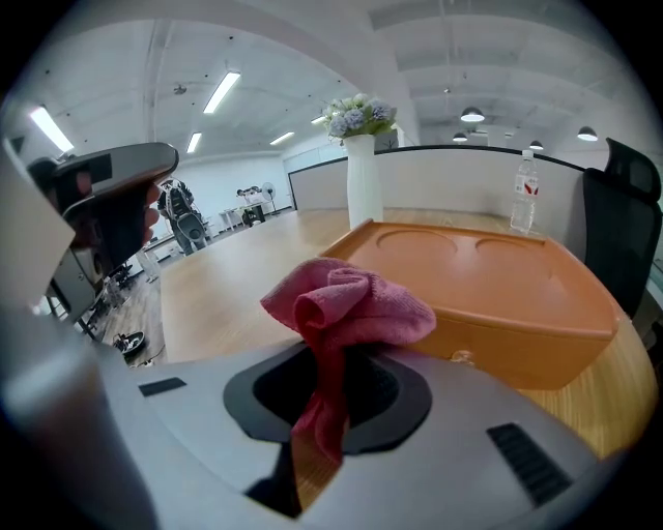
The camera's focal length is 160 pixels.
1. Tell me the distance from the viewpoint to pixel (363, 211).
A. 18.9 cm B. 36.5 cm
B
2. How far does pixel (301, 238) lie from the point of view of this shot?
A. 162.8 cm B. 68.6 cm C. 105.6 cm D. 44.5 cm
D
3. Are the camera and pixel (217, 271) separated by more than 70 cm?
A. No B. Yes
A
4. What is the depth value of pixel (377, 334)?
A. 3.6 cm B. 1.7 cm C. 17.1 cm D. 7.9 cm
D
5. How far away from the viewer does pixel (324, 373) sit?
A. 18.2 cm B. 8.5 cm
B
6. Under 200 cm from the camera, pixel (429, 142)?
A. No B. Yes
A
